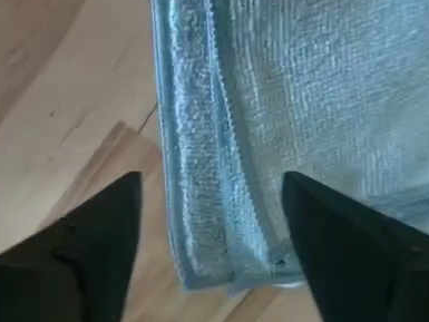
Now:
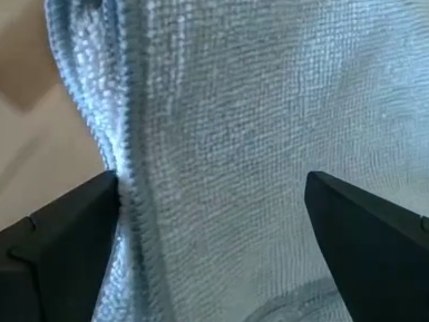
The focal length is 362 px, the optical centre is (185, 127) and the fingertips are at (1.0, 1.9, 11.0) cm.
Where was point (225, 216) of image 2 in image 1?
[314, 118]
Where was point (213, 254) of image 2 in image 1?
[300, 149]
